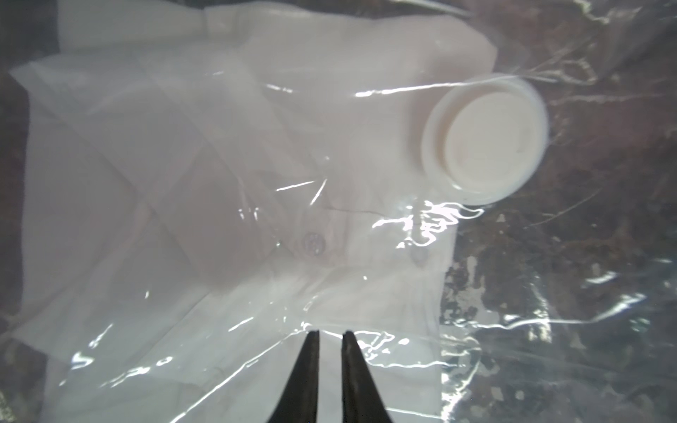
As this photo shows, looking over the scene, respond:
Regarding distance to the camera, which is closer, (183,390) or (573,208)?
(183,390)

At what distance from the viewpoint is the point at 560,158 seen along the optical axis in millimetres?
175

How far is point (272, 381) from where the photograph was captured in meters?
0.156

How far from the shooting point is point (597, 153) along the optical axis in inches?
7.07

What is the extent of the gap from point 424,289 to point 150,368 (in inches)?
7.07

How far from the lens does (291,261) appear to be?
0.491 ft

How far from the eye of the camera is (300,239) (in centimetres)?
14.8

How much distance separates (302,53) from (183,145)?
0.084 metres

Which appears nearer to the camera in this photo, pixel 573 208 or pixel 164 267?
pixel 164 267

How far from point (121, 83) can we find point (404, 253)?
0.624ft

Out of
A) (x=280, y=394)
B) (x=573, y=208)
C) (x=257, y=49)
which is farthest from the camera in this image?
(x=573, y=208)

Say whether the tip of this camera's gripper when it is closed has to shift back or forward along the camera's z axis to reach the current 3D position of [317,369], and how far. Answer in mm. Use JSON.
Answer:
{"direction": "back", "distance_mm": 18}

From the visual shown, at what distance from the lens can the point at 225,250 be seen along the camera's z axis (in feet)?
0.472

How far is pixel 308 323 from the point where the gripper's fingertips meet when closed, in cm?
6.6

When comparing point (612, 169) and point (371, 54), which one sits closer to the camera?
point (371, 54)

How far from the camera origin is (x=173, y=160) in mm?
134

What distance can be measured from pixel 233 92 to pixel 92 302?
0.454 ft

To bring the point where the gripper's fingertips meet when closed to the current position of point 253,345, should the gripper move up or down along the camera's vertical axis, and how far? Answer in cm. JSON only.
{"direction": "down", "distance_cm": 3.1}

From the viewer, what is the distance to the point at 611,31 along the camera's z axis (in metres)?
0.173

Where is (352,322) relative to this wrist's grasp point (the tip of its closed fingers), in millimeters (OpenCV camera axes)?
(13, 21, 65)

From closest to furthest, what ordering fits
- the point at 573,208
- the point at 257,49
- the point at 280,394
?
the point at 257,49 → the point at 280,394 → the point at 573,208

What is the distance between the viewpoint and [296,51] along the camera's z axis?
136mm

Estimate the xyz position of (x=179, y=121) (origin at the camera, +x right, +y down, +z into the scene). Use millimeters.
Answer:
(-86, -47, 132)

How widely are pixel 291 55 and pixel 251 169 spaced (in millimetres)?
65

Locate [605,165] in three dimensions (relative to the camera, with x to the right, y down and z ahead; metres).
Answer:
(0.209, -0.032, 0.182)

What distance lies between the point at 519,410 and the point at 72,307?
317mm

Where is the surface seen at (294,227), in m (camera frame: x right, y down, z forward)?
(-0.024, 0.010, 0.147)
